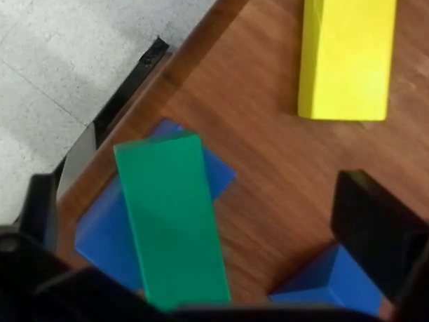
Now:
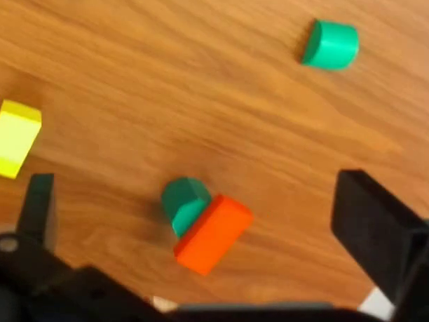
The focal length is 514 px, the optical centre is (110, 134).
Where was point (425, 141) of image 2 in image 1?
out of view
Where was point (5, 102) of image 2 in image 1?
out of view
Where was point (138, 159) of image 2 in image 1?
out of view
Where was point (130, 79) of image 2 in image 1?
out of view
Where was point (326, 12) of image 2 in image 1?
out of view
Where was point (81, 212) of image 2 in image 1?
out of view
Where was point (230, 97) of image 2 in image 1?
out of view
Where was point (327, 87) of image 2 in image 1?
out of view
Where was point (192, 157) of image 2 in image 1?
out of view
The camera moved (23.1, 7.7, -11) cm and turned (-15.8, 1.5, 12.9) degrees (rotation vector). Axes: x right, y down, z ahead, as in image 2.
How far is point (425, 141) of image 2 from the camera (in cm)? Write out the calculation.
In image 1: out of view, so can't triangulate
Estimated depth ≈ 42.4 cm
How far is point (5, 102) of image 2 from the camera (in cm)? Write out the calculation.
In image 1: out of view, so can't triangulate
Estimated depth ≈ 36.7 cm
